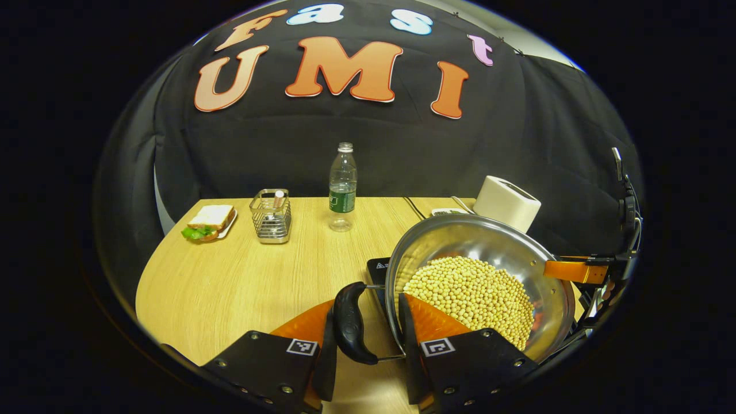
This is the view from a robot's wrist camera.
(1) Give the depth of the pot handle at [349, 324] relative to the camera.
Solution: 3.9 inches
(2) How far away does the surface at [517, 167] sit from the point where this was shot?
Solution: 31.1 inches
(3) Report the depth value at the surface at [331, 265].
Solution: 13.8 inches
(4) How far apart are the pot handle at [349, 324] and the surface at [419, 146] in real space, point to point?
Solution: 27.4 inches
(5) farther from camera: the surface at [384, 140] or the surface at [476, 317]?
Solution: the surface at [384, 140]
